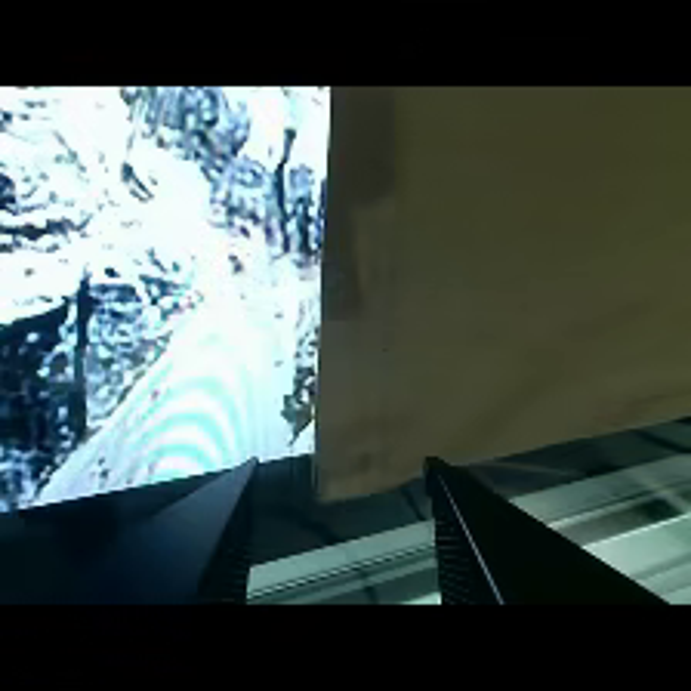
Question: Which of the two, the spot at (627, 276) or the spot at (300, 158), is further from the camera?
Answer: the spot at (627, 276)

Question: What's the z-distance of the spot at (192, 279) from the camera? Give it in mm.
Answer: approx. 185 millimetres

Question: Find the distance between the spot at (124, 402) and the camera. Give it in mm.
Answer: approx. 191 millimetres

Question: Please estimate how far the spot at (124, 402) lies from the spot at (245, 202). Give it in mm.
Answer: approx. 60 millimetres

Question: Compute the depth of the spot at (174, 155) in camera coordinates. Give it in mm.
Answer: approx. 172 millimetres

